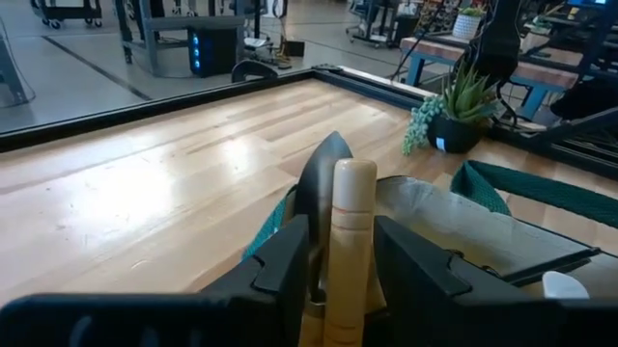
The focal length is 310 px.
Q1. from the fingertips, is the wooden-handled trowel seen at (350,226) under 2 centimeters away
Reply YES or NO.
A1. YES

